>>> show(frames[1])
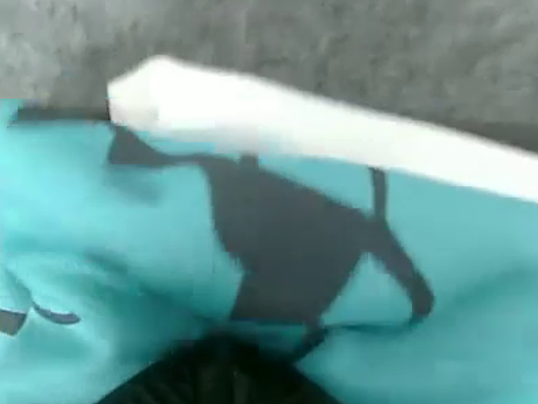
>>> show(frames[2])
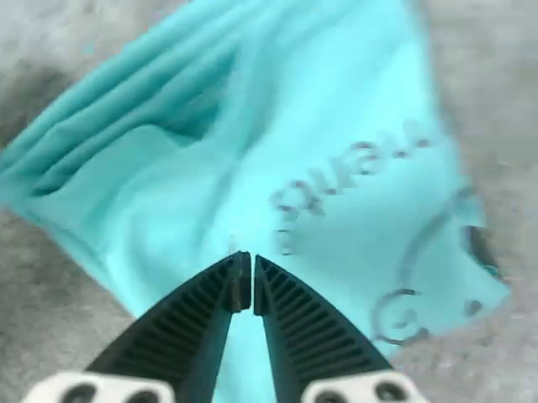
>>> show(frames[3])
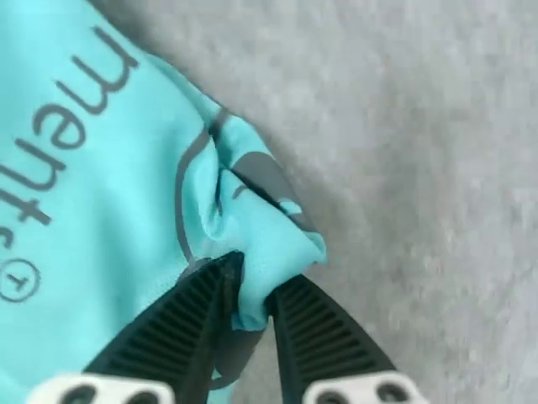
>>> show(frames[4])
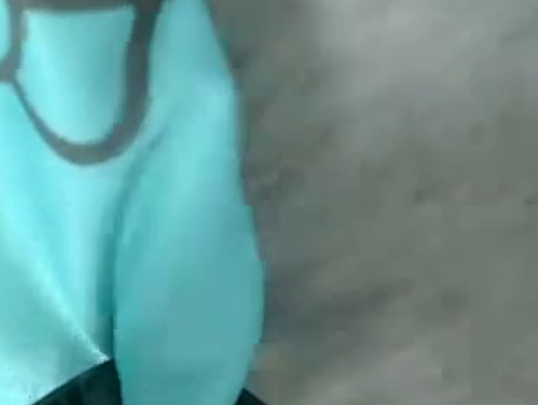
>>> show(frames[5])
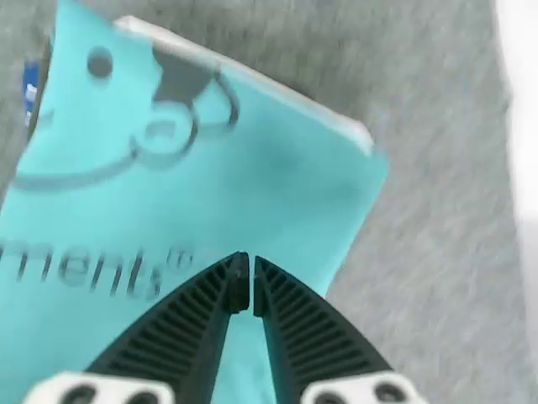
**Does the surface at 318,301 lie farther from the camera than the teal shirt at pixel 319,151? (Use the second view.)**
no

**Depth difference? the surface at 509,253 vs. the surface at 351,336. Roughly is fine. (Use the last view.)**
9 inches

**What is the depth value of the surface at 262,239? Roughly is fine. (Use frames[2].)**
6 inches

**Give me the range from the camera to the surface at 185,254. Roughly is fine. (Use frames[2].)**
6 inches

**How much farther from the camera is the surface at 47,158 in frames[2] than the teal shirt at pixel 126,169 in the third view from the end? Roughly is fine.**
1 inch

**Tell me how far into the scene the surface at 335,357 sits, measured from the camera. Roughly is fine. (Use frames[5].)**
3 inches

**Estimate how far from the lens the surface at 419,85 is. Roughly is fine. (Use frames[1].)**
7 inches

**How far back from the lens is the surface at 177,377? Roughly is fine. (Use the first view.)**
4 inches

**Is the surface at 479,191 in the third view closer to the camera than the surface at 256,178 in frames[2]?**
no

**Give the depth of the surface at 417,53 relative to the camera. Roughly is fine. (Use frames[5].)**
11 inches

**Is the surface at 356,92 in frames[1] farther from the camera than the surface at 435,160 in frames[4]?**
yes

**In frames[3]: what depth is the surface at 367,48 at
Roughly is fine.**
6 inches

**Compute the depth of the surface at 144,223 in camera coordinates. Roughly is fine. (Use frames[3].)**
5 inches

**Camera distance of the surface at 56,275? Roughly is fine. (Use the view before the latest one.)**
5 inches

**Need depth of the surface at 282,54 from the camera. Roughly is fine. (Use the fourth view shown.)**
5 inches

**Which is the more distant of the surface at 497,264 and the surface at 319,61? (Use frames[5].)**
the surface at 497,264

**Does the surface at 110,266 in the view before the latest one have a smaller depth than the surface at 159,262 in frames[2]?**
yes

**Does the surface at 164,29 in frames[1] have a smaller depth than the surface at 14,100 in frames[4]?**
no

